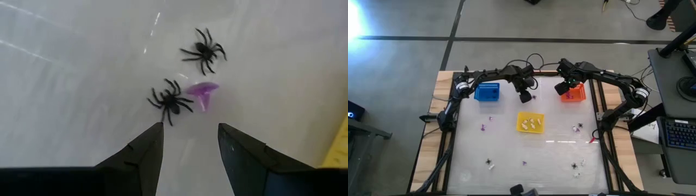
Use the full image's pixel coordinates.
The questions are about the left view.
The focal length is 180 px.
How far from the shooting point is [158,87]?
129mm

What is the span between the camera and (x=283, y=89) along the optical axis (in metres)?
0.146

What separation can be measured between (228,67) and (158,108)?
0.063 meters

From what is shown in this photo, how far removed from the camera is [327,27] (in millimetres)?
147

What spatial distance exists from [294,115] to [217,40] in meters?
0.094

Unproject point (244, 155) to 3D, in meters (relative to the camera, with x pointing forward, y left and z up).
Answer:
(0.074, -0.029, -0.024)

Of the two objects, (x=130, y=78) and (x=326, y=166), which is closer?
(x=130, y=78)

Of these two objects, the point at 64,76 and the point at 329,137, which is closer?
the point at 64,76

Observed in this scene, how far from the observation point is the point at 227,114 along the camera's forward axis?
5.52 inches

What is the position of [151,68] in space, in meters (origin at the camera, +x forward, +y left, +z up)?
(0.127, 0.017, 0.022)

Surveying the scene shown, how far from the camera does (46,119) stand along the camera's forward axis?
11.9cm

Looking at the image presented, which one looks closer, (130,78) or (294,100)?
(130,78)

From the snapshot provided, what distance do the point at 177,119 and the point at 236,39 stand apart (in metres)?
0.076

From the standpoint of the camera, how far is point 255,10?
135 mm

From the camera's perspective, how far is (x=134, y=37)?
0.123m

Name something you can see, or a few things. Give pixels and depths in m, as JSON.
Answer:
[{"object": "tiny purple mushroom-shaped trinket", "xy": [203, 91], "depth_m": 0.134}, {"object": "small black plastic spider", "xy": [169, 101], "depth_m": 0.130}, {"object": "white tabletop", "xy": [71, 76], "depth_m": 0.119}]

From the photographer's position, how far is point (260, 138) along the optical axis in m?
0.147

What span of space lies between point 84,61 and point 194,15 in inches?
3.31
